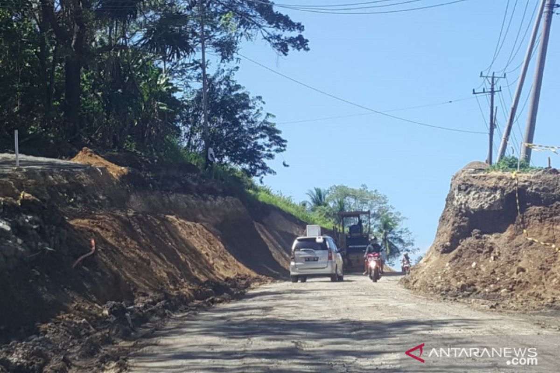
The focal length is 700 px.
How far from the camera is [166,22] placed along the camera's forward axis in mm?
25906

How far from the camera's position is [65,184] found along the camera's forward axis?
2083 centimetres

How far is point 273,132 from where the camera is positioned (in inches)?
1996

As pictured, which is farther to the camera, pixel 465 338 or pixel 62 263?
pixel 62 263

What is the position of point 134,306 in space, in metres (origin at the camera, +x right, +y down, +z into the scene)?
(-3.17, 2.62, 15.20)

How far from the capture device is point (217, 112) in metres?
47.8

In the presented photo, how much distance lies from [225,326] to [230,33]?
91.8 feet

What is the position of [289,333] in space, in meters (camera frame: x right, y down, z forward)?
(0.17, 2.56, 12.18)

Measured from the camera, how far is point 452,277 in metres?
21.0

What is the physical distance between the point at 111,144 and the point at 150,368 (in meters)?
21.5

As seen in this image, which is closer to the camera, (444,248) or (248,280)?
(444,248)

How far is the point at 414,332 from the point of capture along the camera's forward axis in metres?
11.8

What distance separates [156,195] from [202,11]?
9591 millimetres

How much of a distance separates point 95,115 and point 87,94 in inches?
38.4

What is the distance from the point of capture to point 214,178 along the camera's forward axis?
40.5m

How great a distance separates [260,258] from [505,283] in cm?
2273

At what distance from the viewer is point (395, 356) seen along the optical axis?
32.0 ft

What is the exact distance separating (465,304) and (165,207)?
1662 centimetres

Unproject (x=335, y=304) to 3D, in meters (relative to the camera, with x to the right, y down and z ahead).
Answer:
(1.36, 2.88, 17.05)

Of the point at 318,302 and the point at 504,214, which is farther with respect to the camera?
the point at 504,214

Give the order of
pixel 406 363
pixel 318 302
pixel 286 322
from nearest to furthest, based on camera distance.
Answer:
pixel 406 363
pixel 286 322
pixel 318 302

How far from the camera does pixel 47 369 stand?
9.33 m

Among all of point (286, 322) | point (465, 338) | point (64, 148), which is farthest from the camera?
point (64, 148)
